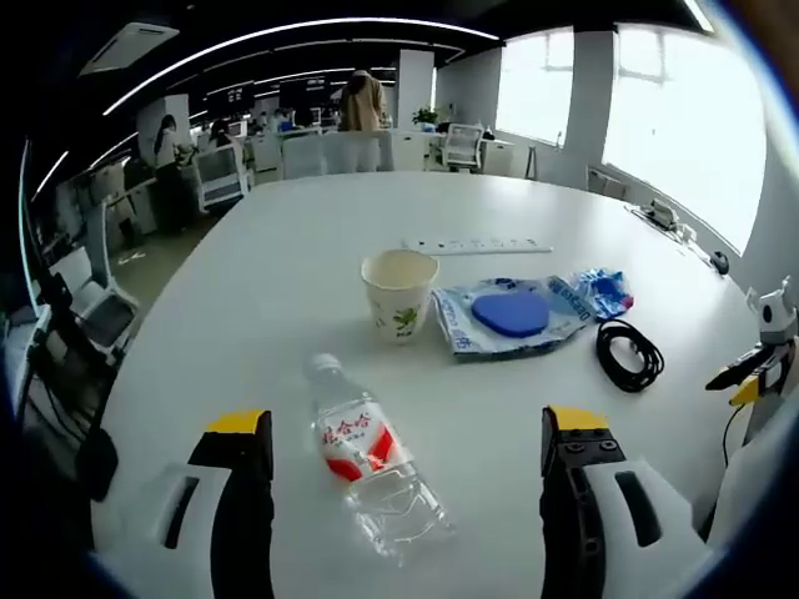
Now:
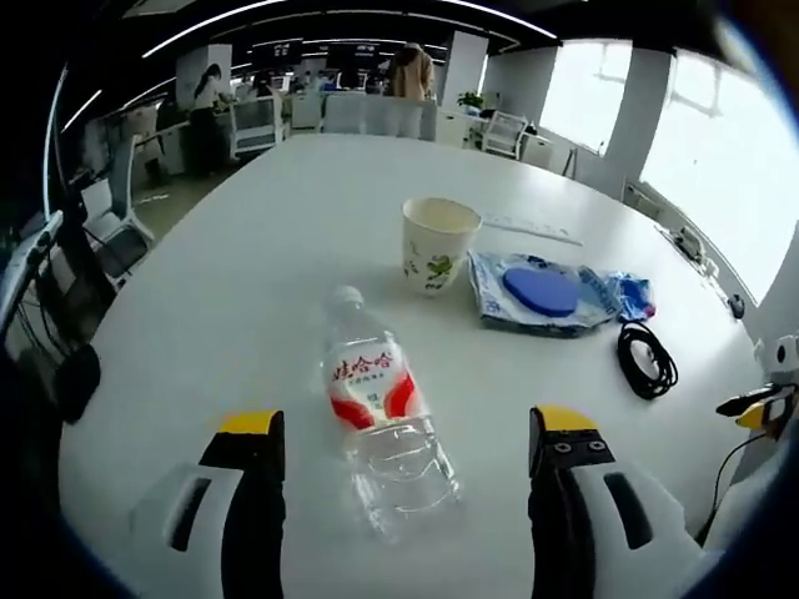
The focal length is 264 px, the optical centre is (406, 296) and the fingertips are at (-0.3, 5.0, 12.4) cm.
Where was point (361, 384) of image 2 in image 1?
[346, 445]
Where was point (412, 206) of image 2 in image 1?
[370, 266]
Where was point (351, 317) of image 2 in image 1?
[330, 383]
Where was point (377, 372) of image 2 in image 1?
[358, 432]
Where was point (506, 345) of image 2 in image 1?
[481, 374]
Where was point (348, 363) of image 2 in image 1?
[333, 428]
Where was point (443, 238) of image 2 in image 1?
[403, 294]
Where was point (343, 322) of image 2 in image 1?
[324, 388]
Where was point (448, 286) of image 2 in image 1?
[418, 331]
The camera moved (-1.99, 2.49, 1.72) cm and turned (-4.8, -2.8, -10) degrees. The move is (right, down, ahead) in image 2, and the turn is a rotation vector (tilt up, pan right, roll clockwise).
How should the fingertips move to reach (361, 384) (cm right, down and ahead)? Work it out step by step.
Same point in image 1: (346, 445)
Lens distortion: too large to triangulate
Estimated depth ≈ 12.9 cm
Right of the camera ≈ -2.3 cm
Down from the camera ≈ 4.5 cm
From the fingertips = (right, down, depth) - fingertips = (-2.3, 4.5, 12.9) - (-0.3, 5.0, 12.4) = (-2.0, -0.5, 0.5) cm
Is that point where the fingertips would close? maybe
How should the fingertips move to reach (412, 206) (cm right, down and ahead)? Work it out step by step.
Same point in image 1: (370, 266)
Lens distortion: too large to triangulate
Estimated depth ≈ 23.2 cm
Right of the camera ≈ 0.5 cm
Down from the camera ≈ -8.2 cm
From the fingertips = (right, down, depth) - fingertips = (0.5, -8.2, 23.2) - (-0.3, 5.0, 12.4) = (0.8, -13.2, 10.8) cm
Is that point where the fingertips would close? no
